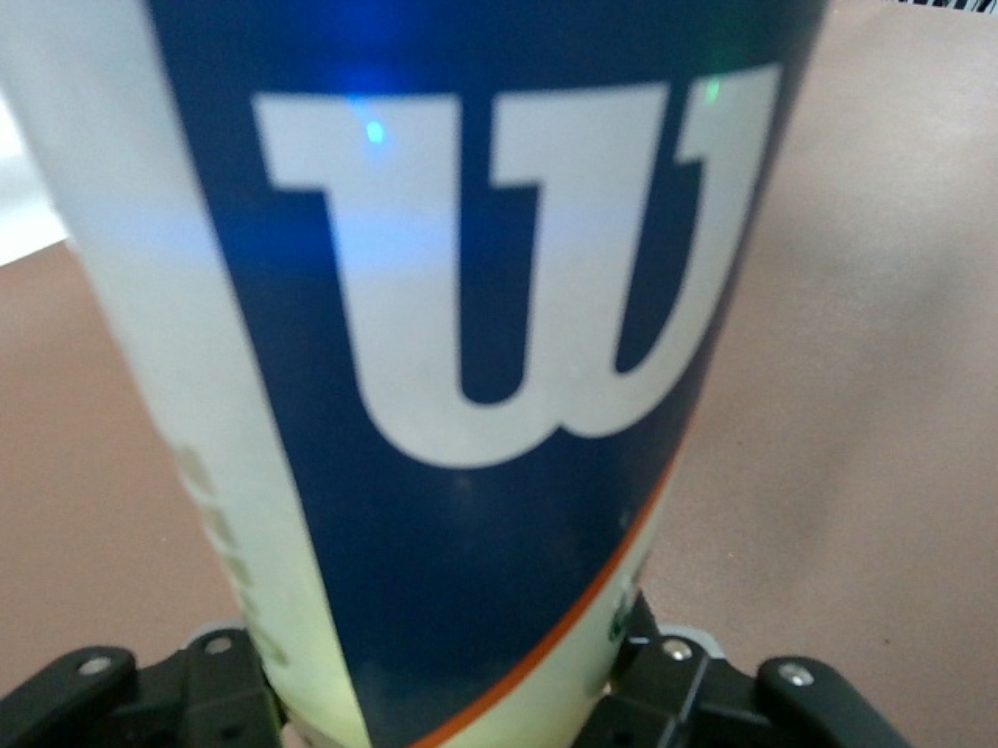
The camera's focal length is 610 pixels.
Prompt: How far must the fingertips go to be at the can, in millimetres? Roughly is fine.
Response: 136

